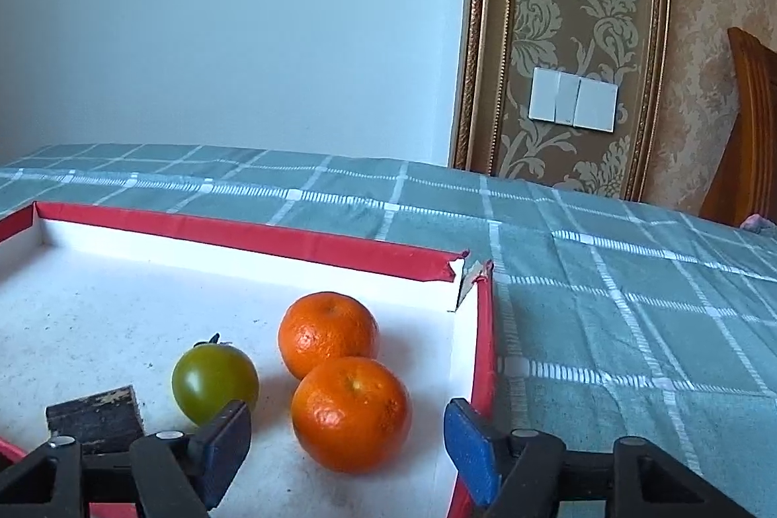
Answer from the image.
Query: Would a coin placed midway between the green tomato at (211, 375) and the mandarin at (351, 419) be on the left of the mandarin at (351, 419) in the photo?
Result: Yes.
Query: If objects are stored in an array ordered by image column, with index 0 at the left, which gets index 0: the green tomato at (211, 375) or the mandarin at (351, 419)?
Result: The green tomato.
